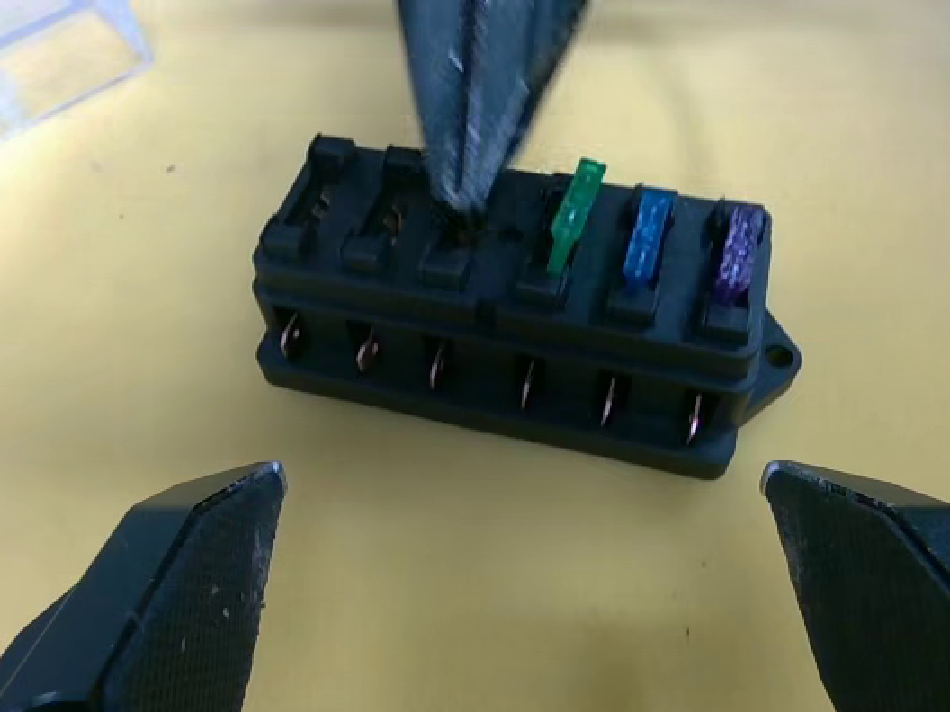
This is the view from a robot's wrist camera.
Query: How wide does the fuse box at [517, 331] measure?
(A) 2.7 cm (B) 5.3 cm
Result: B
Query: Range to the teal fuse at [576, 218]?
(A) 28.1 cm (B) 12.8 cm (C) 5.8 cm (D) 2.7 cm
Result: B
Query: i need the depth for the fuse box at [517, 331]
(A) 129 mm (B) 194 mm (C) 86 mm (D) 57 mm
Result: A
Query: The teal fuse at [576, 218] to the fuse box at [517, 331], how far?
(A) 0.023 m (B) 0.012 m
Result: A
